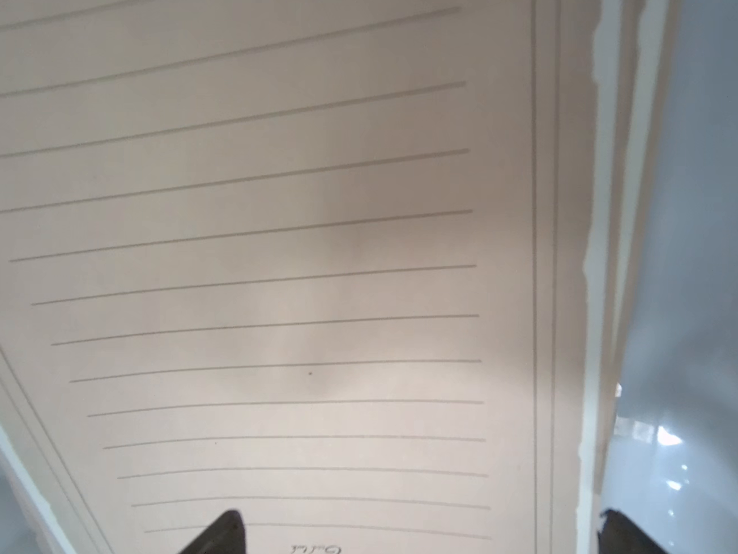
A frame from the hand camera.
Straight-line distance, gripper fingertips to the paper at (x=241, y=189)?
Approximately 9.0cm.
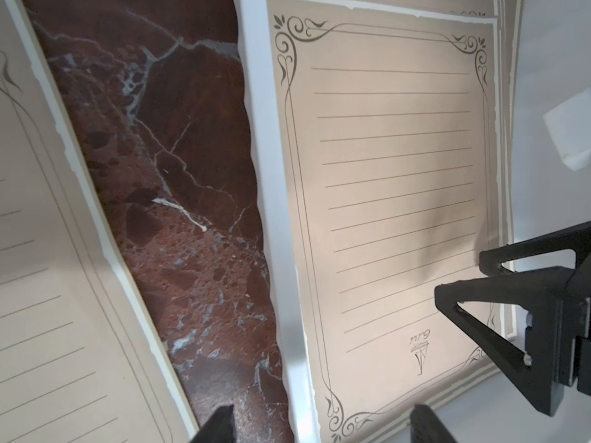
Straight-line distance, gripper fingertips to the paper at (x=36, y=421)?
Approximately 13.2cm.
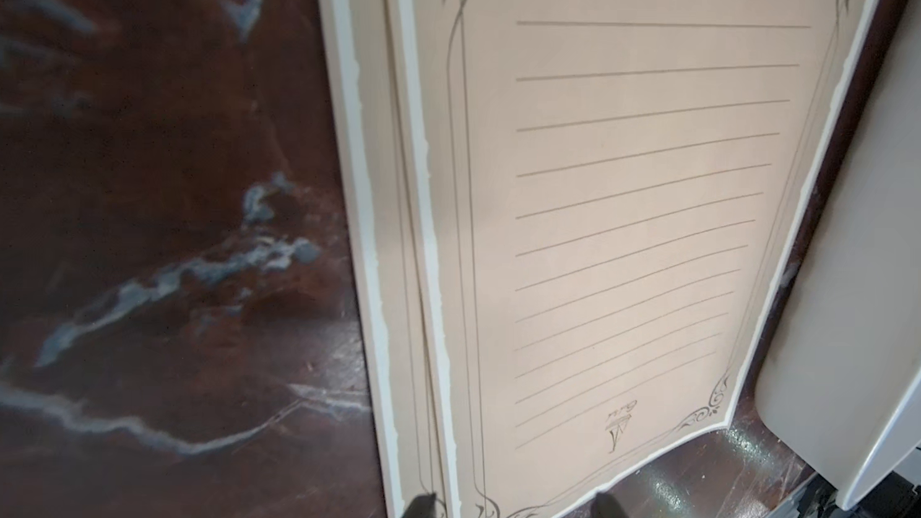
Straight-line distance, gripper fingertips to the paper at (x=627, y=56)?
Approximately 12.0cm.
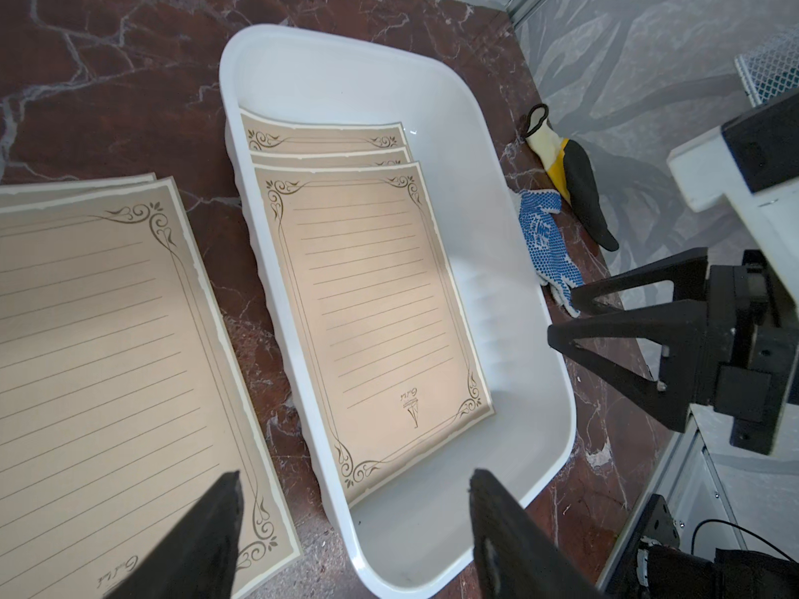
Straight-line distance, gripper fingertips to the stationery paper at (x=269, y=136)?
Approximately 26.3cm.
